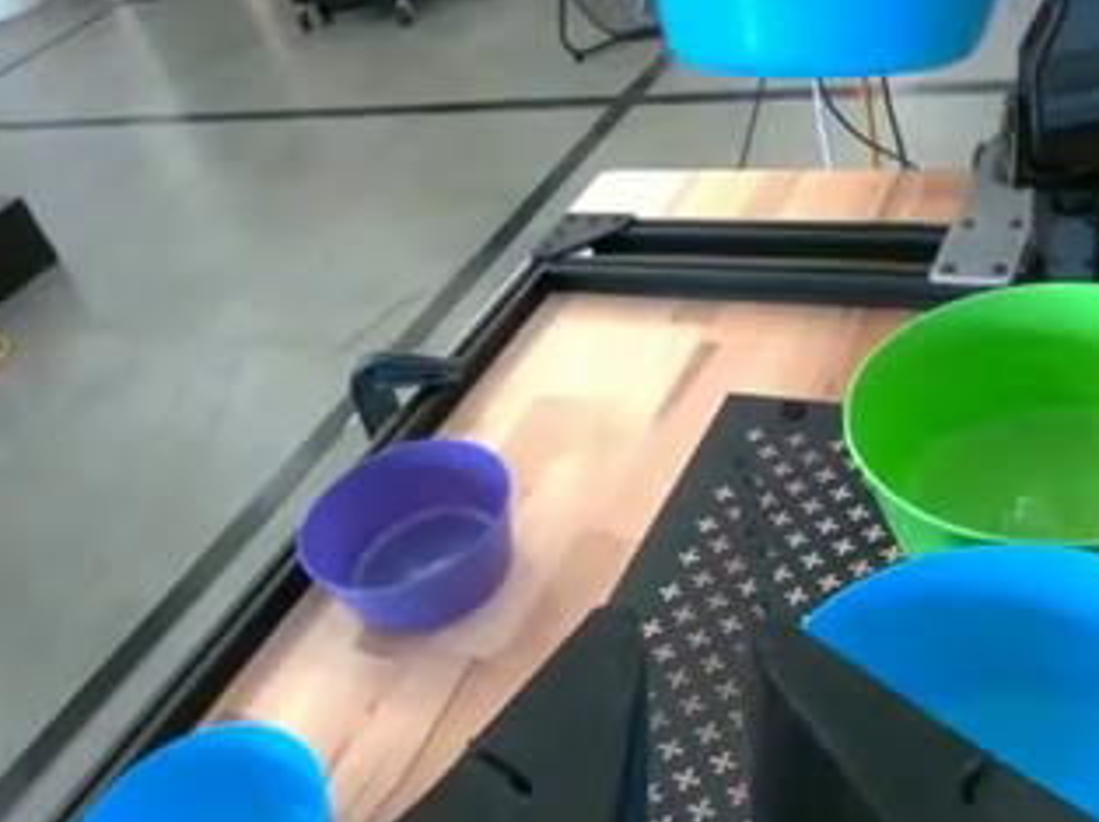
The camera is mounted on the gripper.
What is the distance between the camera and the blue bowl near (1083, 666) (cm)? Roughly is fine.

About 28 centimetres

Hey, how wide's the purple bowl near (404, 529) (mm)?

About 118 millimetres

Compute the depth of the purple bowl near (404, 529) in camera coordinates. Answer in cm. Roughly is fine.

About 65 centimetres

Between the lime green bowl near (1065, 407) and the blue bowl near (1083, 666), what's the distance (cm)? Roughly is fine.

About 12 centimetres

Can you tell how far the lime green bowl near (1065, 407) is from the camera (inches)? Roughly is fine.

About 15 inches

